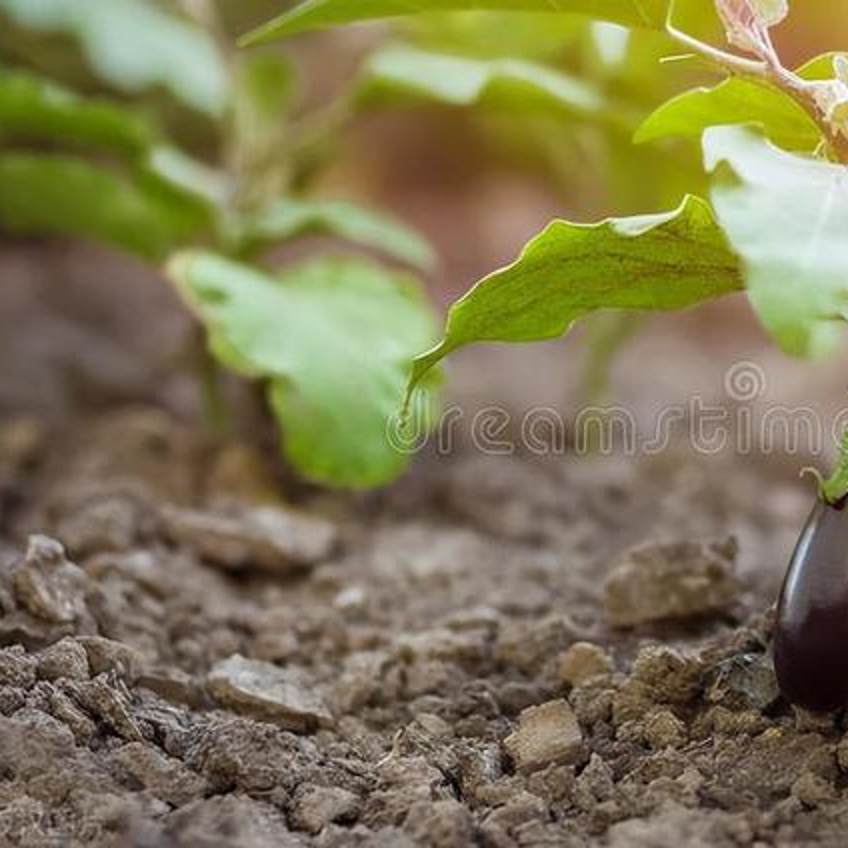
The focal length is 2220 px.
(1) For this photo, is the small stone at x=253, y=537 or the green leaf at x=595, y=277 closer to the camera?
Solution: The green leaf is closer.
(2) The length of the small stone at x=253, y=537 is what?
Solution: close to 9.2 cm
